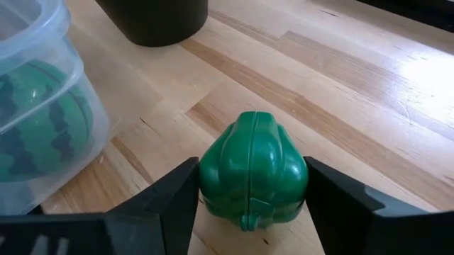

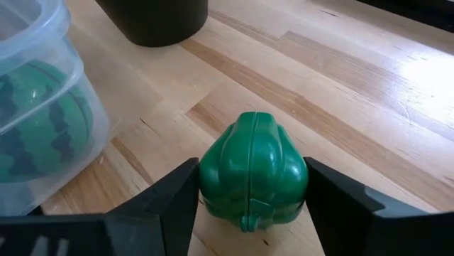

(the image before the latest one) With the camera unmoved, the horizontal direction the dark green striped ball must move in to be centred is right.
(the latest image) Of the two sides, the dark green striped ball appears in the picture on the left.
